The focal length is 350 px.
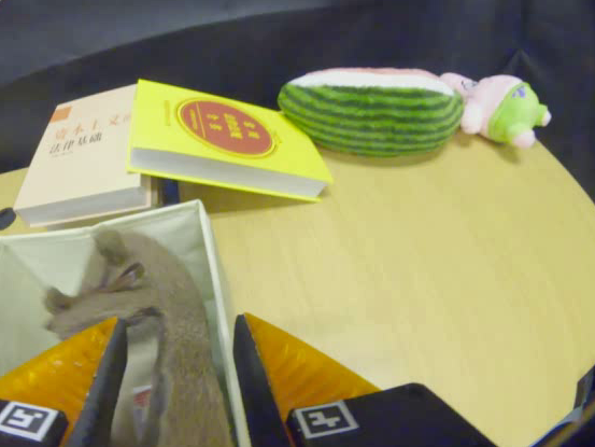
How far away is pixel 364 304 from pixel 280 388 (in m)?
0.29

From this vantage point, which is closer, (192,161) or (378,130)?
(192,161)

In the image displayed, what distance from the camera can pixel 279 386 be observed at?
101 millimetres

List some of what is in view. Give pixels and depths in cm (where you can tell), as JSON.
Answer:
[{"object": "yellow book", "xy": [222, 140], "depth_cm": 39.0}, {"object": "beige book", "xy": [82, 161], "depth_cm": 34.2}, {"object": "watermelon-slice plush", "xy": [372, 110], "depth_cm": 44.7}, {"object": "grey-brown suede shoe", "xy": [168, 372]}, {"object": "wooden bench", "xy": [426, 285], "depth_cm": 39.4}]

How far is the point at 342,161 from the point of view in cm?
55.0

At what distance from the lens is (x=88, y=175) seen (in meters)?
0.33

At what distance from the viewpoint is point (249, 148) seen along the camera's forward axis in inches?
16.08

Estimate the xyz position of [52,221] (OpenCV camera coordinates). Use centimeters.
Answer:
(-28.0, 0.4, 32.9)

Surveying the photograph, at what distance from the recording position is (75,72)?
46.6 centimetres

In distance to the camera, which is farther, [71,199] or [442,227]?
[442,227]

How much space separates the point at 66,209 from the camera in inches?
12.52

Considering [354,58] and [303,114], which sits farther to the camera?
[354,58]

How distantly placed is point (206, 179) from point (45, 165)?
0.20m

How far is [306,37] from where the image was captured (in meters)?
0.58

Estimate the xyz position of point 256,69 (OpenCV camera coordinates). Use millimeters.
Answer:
(-62, -334, 601)

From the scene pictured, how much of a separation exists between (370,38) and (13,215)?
0.81m

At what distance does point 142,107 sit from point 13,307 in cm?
29.4

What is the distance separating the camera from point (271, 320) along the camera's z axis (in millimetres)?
360
